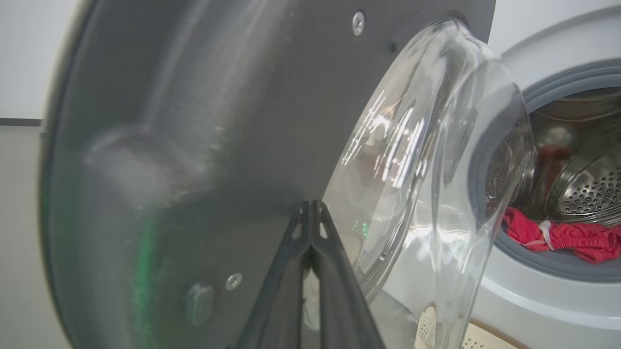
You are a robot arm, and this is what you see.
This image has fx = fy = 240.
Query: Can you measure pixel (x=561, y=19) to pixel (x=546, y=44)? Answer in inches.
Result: roughly 1.4 inches
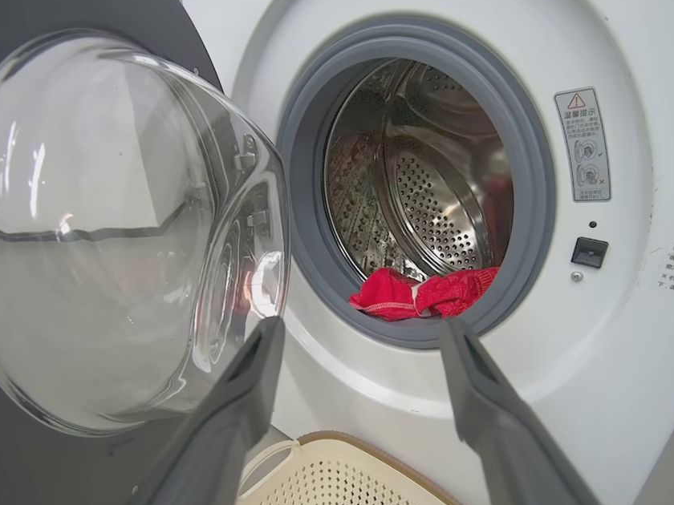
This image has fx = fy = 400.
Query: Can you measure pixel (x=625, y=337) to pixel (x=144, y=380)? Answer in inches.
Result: roughly 13.8 inches
